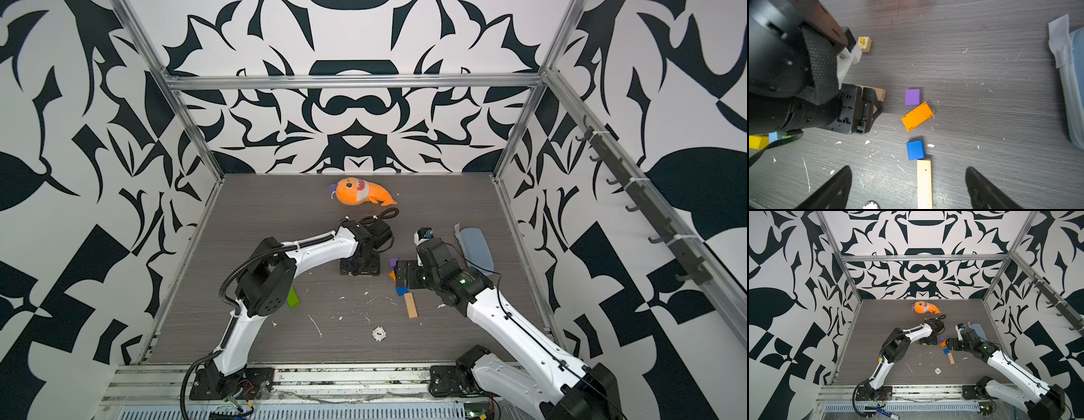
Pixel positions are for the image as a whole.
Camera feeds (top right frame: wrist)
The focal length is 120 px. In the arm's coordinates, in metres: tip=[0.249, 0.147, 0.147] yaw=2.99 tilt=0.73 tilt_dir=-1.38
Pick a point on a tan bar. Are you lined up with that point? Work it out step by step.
Tan bar: at (924, 182)
Going straight down, the gripper lands at: (929, 149)
Error right in the picture ≈ -0.008 m
Error up in the picture ≈ -0.051 m
Picture right, in the arm's axes = (cos(yaw), sin(yaw)) = (cos(2.99), sin(2.99)) = (-0.989, 0.151)
Picture up, in the arm's axes = (-sin(yaw), cos(yaw)) = (-0.151, -0.989)
Move = error right × picture right + error up × picture up = -0.008 × (-0.989, 0.151) + (-0.051) × (-0.151, -0.989) = (0.016, 0.049) m
Goal = tip + move = (0.249, 0.147) + (0.016, 0.049) = (0.265, 0.196) m
Length of the move = √(0.016² + 0.049²) = 0.052 m
Lined up (within 0.02 m)? 0.052 ≥ 0.02, so no
